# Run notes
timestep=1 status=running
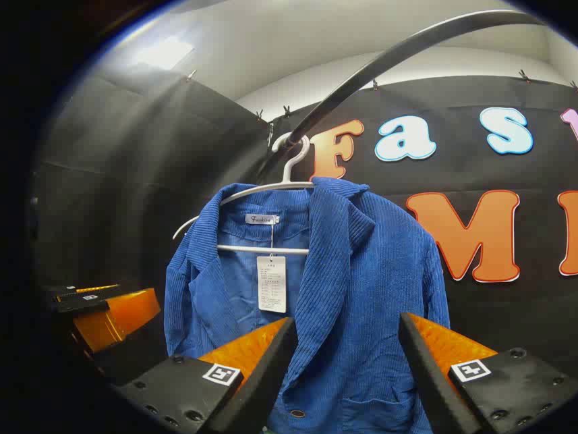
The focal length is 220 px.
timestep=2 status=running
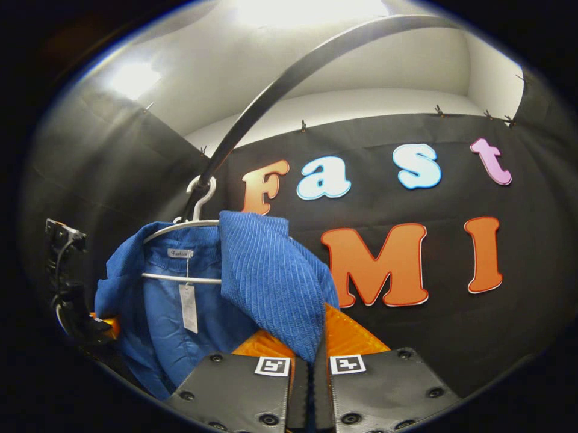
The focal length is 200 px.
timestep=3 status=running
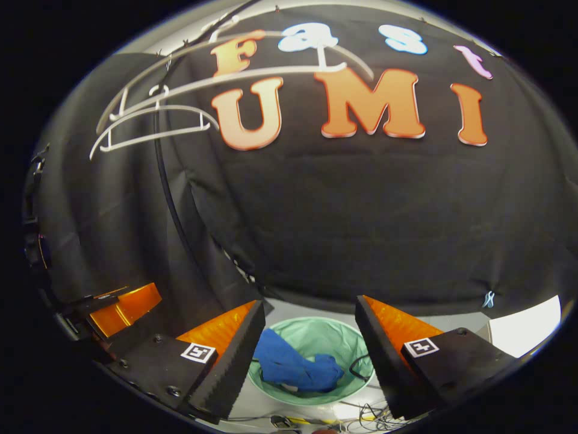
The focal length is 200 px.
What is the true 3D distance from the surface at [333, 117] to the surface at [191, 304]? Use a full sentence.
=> A string stretched from the surface at [333, 117] to the surface at [191, 304] would measure 45.9 in.
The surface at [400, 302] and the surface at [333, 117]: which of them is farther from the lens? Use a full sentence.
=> From the camera's viewpoint, the farther of the surface at [400, 302] and the surface at [333, 117] is the surface at [400, 302].
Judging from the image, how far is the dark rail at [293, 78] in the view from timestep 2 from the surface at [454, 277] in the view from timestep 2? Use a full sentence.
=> Taking depth into account, the dark rail at [293, 78] in the view from timestep 2 and the surface at [454, 277] in the view from timestep 2 are 26.9 in apart.
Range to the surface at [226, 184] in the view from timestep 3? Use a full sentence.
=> The depth of the surface at [226, 184] in the view from timestep 3 is 35.1 in.
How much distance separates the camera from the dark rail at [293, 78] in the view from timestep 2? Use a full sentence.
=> From where the picture was taken, the dark rail at [293, 78] in the view from timestep 2 is about 4.6 in away.
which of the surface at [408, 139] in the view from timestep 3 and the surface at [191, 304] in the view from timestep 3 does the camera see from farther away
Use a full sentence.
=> Between the surface at [408, 139] in the view from timestep 3 and the surface at [191, 304] in the view from timestep 3, the greater distance from the camera belongs to the surface at [191, 304] in the view from timestep 3.
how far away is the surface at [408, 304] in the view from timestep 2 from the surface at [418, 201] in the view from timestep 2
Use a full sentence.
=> The straight-line distance between the surface at [418, 201] in the view from timestep 2 and the surface at [408, 304] in the view from timestep 2 is 15.5 in.
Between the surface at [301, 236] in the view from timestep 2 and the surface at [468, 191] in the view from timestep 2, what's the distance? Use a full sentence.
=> The straight-line distance between the surface at [301, 236] in the view from timestep 2 and the surface at [468, 191] in the view from timestep 2 is 27.0 in.
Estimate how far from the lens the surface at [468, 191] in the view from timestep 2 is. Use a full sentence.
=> Relative to the camera, the surface at [468, 191] in the view from timestep 2 sits at a depth of 18.9 in.
